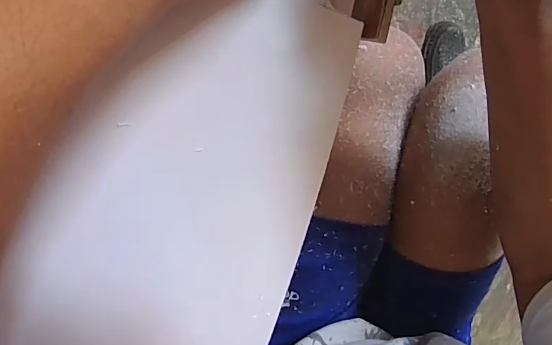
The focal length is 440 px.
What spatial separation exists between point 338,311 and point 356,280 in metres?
0.041

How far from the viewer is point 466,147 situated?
0.347m

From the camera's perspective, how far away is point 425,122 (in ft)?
1.213

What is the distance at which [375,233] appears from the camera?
0.405 m

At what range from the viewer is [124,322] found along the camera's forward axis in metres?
0.184

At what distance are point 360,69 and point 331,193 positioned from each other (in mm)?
115

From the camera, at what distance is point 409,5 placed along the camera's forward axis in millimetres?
750

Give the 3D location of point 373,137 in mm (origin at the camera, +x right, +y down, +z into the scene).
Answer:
(87, -31, 383)

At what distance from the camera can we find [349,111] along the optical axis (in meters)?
0.380

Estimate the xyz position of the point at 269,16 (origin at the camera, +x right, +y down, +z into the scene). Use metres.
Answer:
(-0.001, -0.063, 0.169)

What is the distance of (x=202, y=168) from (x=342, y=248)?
0.247m

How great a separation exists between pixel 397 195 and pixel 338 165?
7.3cm

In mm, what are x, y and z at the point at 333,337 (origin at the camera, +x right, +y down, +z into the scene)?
(61, 163, 413)

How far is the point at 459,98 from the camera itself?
34.6 centimetres

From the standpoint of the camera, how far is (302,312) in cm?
41.3

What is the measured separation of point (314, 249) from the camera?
39.3 centimetres

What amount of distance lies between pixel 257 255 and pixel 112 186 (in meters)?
0.079
